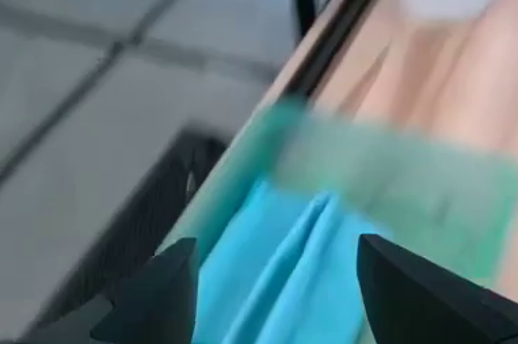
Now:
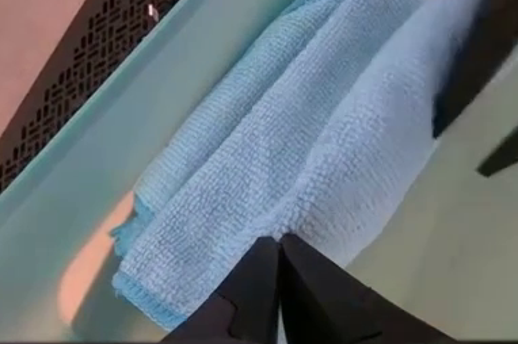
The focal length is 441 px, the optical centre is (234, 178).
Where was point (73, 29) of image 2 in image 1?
[134, 199]
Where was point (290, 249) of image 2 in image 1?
on the gripper
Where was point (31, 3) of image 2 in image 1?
[100, 185]
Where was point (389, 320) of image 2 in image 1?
on the gripper
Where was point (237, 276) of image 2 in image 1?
on the gripper
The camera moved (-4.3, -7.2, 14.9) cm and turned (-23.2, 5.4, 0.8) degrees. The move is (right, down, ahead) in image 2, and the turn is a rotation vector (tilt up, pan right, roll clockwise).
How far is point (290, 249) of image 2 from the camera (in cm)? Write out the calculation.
In image 1: it moves with the camera, so can't triangulate
Depth by eye ≈ 9.5 cm
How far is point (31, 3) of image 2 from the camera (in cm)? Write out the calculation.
In image 1: (100, 185)
Lens distortion: small
Corrected for the turn = (100, 185) rotated by (23.2, -5.4, -0.8) degrees = (38, -4)
Parallax in x = 38 - 31 = 7 px, too small to triangulate
Depth by eye ≈ 120.6 cm
